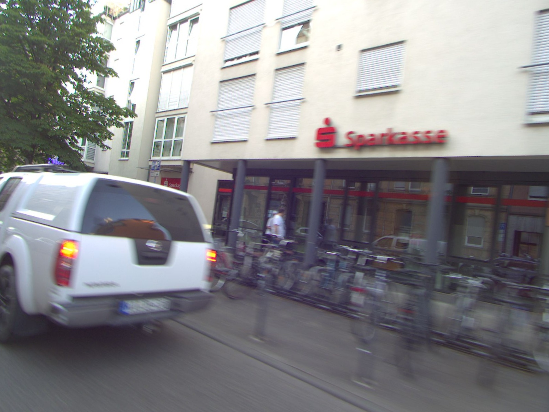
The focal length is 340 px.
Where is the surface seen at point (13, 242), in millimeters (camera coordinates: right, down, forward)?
(-2697, 359, 3404)

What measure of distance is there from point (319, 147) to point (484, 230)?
4755mm

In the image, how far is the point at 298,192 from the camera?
1237cm

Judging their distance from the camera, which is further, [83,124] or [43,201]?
[83,124]

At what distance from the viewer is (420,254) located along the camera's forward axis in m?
9.91

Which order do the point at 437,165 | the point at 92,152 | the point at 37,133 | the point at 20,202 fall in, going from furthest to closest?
the point at 92,152
the point at 37,133
the point at 437,165
the point at 20,202

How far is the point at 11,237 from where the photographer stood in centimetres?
349

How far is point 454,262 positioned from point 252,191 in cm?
859

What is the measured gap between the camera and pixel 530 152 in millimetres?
7017

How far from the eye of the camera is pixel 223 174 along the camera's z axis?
17.3 m

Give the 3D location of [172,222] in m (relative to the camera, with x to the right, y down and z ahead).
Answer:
(-1.26, 0.20, 4.16)

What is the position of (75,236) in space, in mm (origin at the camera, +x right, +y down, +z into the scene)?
(-1675, 243, 2791)

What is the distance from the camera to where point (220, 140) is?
1260 cm

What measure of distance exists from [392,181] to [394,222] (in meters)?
1.21

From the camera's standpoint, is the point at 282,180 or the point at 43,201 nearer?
the point at 43,201

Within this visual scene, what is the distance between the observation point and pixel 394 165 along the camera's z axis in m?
9.48

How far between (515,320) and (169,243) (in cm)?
451

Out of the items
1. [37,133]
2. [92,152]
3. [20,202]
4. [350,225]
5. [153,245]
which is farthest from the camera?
[350,225]

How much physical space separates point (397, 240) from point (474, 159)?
11.2ft

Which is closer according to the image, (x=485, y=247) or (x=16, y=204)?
(x=16, y=204)

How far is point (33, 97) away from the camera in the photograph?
577 inches

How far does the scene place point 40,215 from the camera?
10.9 feet

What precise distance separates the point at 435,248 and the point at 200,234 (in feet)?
20.0
